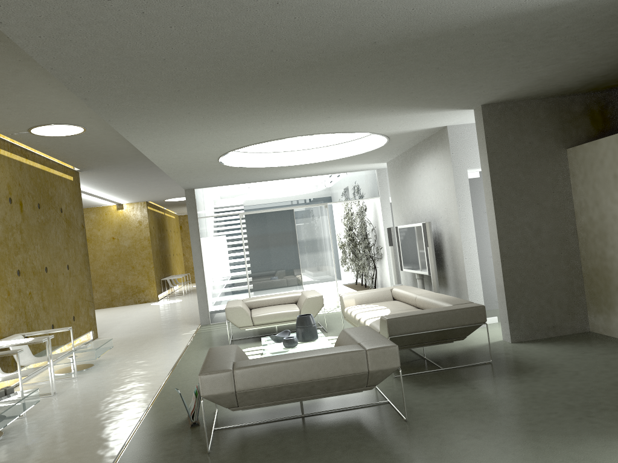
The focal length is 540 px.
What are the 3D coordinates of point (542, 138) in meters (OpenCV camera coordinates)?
(2.67, -1.06, 6.10)

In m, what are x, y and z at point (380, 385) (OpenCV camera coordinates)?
(0.66, 1.43, 4.97)

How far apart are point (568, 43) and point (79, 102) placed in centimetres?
503

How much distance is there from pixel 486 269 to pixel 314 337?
257cm

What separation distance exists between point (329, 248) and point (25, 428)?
6.76 meters

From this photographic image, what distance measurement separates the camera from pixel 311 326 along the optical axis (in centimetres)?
648

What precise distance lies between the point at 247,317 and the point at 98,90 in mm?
4677

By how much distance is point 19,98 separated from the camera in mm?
5721

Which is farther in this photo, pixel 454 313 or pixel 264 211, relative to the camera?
pixel 264 211

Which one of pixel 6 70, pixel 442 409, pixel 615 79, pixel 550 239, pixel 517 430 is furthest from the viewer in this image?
pixel 550 239

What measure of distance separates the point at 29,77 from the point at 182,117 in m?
1.57

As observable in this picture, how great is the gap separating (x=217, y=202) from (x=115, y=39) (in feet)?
25.1

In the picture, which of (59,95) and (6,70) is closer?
(6,70)

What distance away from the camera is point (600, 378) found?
4418mm

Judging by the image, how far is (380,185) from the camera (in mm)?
11019

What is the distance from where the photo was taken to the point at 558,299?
6.07 m

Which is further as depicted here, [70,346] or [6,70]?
[70,346]

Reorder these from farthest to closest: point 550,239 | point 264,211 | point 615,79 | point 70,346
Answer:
point 264,211
point 70,346
point 550,239
point 615,79

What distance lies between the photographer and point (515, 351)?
5.60m

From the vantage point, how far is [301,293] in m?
8.78

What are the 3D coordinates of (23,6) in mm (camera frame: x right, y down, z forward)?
(-1362, -1074, 2550)

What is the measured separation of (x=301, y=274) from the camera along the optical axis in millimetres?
10754

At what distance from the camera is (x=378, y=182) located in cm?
1101
